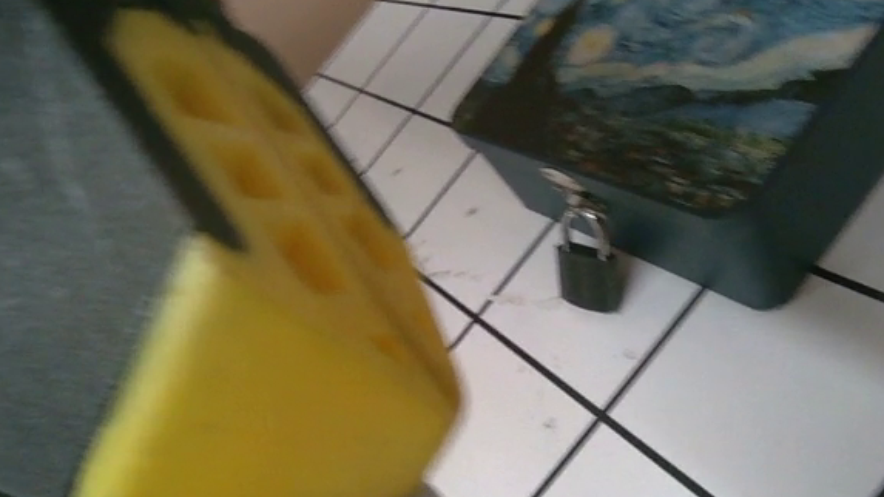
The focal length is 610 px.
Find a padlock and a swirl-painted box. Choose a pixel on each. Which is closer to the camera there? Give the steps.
Padlock: pixel (590, 278), depth ~ 28.3 cm
Swirl-painted box: pixel (727, 91), depth ~ 21.7 cm
Comparison: 21.7 < 28.3
Answer: swirl-painted box
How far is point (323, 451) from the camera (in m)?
0.068
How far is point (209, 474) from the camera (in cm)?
6.3
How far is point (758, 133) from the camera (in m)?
0.203
